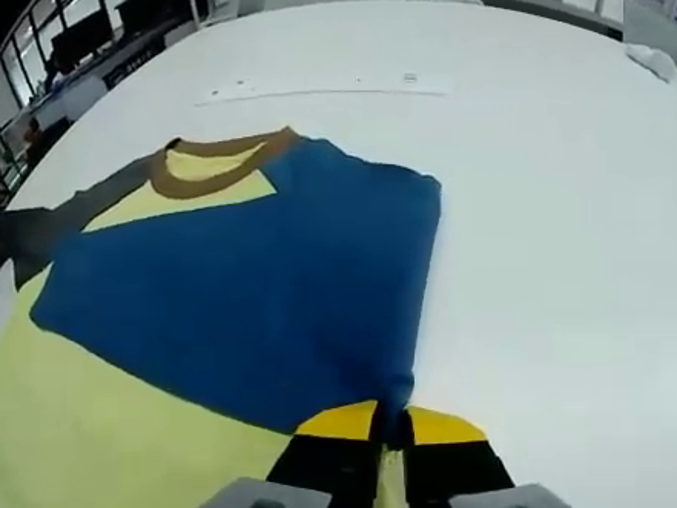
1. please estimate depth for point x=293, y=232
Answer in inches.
6.7
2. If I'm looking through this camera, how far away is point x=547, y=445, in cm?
9.2
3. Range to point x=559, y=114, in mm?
224
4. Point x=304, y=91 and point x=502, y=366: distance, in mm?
291
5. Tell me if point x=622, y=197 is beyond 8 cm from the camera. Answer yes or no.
Yes.
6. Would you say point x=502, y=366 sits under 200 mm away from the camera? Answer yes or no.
Yes.
